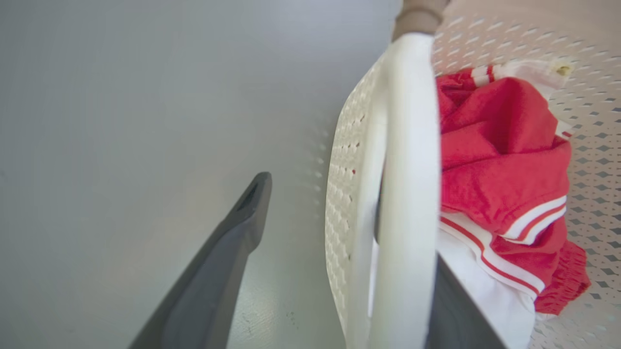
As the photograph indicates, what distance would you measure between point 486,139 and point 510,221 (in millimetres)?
48

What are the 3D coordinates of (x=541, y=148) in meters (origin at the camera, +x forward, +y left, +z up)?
(0.130, -0.134, 0.011)

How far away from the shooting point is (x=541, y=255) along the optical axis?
0.465 ft

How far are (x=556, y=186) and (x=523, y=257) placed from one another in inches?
1.97

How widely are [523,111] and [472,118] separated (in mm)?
26

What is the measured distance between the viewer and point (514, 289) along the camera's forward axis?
0.14m

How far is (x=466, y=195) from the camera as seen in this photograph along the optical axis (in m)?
0.13

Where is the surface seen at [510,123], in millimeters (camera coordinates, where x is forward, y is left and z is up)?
(132, -117, 25)

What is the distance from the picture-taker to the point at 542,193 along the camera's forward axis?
0.12 metres

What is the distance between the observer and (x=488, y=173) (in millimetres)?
123

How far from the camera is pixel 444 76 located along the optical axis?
16.5 cm

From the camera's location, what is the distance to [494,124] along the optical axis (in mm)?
140

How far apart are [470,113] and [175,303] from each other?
0.580 feet

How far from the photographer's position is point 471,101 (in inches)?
5.76

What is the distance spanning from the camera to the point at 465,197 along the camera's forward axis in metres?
0.13

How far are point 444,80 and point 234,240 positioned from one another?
0.555ft

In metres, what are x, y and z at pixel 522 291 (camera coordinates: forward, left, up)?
(0.141, -0.135, -0.079)
